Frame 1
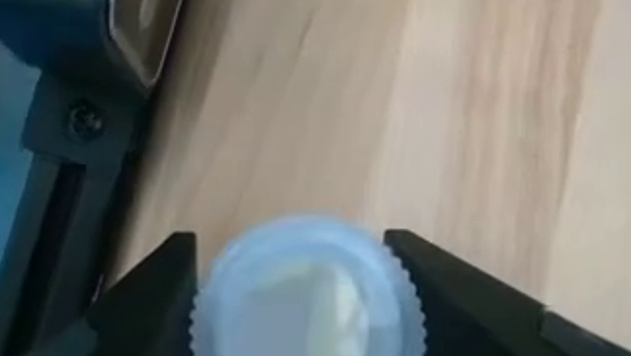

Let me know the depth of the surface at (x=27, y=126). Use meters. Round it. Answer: 0.14 m
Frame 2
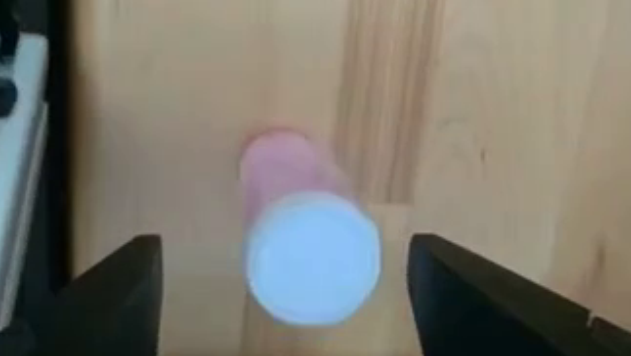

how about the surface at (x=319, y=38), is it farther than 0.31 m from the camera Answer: No
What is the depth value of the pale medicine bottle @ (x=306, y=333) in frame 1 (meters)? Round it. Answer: 0.08 m
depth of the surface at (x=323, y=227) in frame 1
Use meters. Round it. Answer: 0.09 m
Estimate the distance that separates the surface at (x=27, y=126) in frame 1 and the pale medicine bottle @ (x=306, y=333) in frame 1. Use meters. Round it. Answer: 0.09 m
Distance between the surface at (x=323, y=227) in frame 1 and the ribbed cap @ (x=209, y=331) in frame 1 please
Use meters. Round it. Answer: 0.02 m
